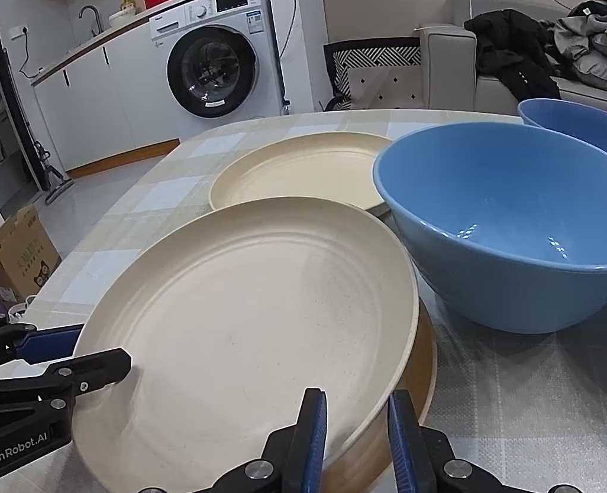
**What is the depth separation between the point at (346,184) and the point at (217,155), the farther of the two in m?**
Around 0.165 metres, I think.

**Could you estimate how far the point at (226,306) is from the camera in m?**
Estimated at 0.212 metres.

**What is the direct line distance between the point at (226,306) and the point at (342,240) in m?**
I'd say 0.080 metres.

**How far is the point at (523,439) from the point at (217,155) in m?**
I'd say 0.541 metres.

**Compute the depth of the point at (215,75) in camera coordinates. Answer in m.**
1.877 metres.

